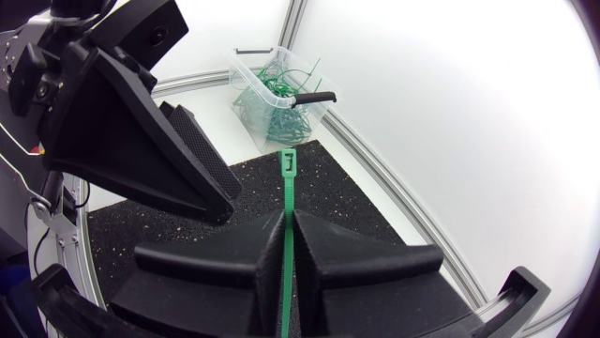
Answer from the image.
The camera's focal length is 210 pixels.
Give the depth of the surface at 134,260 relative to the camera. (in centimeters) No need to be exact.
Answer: I'd say 25 cm.
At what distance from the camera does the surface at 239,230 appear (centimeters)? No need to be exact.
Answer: I'd estimate 7 cm.
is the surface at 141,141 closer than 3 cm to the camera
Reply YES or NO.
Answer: NO
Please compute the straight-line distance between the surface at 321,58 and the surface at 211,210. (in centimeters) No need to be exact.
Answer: About 67 cm.
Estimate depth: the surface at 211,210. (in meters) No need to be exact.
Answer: Approximately 0.07 m.
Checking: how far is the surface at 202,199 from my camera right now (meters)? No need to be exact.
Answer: Looks like 0.07 m.
